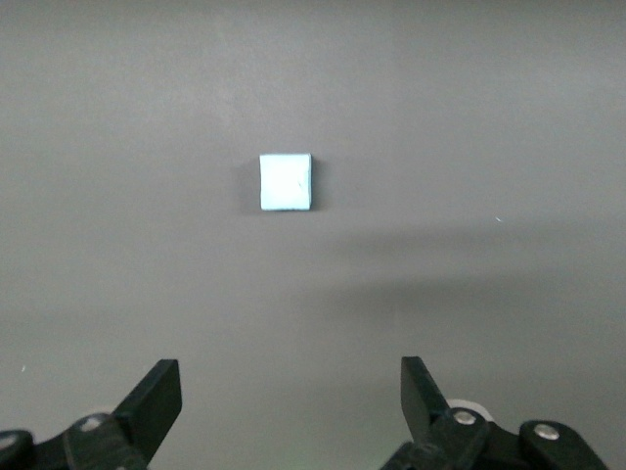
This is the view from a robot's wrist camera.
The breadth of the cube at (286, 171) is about 6.1 cm.
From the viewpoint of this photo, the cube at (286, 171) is 46.8 cm away.
